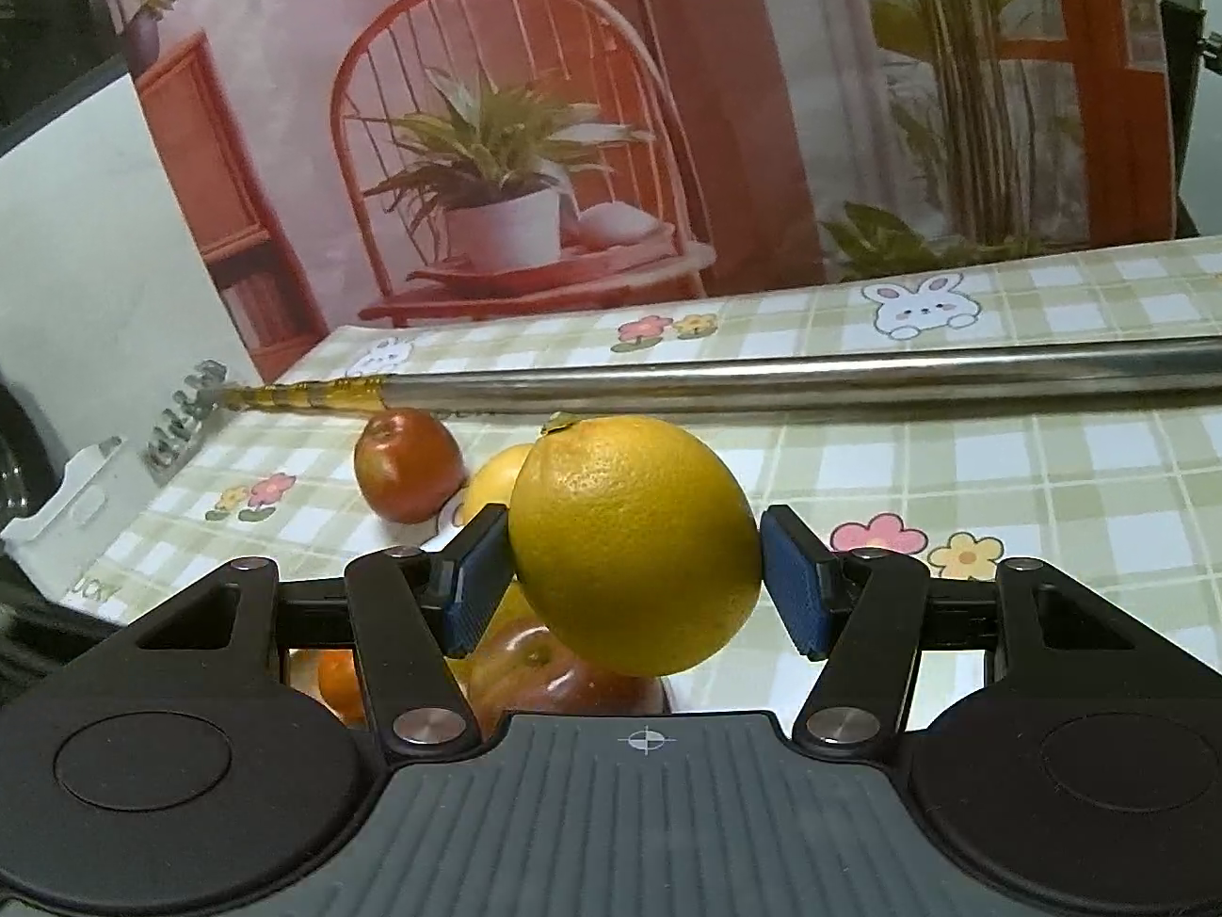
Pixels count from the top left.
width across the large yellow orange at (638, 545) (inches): 1.7
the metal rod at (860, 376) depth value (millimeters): 347
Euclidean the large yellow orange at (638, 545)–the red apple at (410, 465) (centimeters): 28.3
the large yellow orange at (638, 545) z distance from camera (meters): 0.111
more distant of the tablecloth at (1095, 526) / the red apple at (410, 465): red apple
